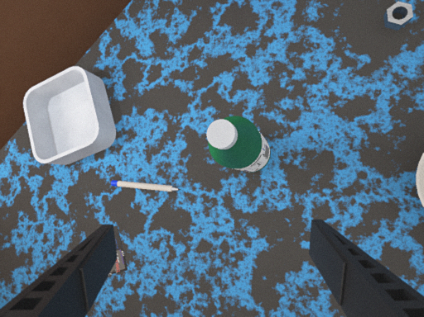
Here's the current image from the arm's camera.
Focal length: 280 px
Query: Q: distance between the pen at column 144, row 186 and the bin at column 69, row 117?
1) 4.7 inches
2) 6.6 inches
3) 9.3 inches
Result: 3
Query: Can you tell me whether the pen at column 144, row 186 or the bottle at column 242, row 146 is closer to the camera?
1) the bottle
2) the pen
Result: 1
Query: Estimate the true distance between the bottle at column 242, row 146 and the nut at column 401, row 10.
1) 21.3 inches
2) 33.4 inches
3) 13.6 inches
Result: 3
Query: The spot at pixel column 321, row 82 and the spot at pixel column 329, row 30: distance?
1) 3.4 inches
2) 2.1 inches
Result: 1
